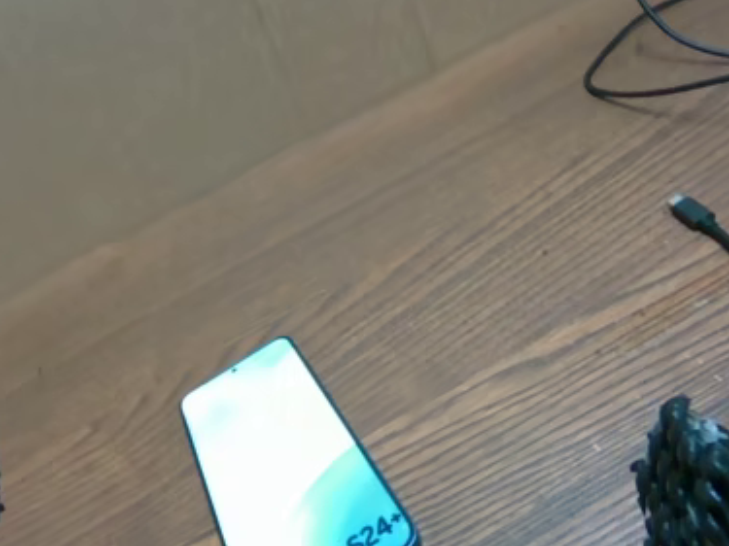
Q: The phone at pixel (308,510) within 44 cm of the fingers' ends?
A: Yes
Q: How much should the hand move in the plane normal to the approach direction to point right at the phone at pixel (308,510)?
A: Right by 0.3 cm, down by 15.8 cm
